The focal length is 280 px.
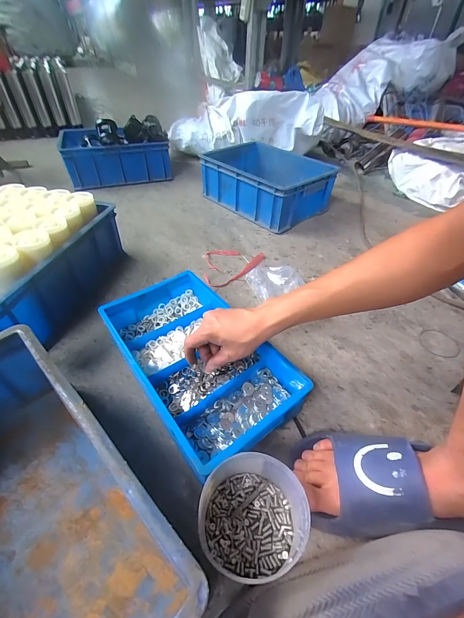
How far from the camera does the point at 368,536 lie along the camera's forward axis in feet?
1.133

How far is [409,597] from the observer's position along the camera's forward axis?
0.240 metres

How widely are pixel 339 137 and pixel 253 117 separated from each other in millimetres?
532

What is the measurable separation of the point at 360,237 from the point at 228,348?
27.78 inches

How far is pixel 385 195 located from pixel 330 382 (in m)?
0.973

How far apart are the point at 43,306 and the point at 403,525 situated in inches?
25.39

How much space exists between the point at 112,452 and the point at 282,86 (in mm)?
2289

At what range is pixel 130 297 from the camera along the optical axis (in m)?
0.538

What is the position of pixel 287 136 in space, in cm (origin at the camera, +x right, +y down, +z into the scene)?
(25.4, -79.4, 130.6)

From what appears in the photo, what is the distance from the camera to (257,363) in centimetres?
48.5

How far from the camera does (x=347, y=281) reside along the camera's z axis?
1.173 ft

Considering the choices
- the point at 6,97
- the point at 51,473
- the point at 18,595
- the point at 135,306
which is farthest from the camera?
the point at 6,97

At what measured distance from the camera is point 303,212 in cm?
92.6

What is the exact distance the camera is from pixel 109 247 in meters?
0.711

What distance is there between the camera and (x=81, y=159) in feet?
3.486

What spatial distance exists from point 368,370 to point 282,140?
1.189 metres

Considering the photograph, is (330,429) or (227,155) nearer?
(330,429)

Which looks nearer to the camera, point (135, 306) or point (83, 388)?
point (83, 388)

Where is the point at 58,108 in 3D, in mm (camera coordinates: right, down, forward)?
(-997, -1155, 1636)

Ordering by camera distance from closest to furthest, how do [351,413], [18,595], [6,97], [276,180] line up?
[18,595] < [351,413] < [276,180] < [6,97]

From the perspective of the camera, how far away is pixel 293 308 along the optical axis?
0.376 m

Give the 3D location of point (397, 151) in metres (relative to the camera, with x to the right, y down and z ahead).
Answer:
(0.687, -0.654, 1.178)
